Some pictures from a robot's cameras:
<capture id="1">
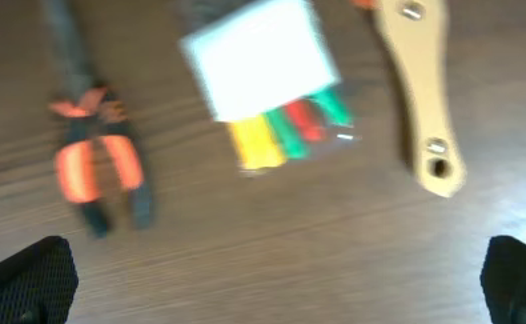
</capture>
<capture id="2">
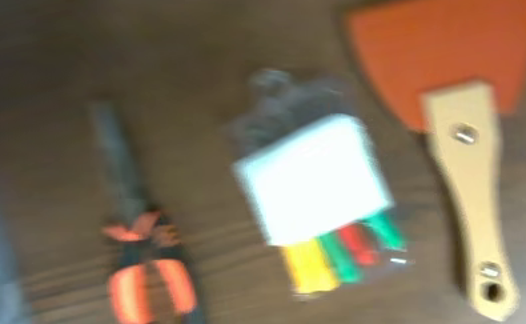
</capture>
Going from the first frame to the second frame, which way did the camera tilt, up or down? up
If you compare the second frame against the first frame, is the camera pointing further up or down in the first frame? down
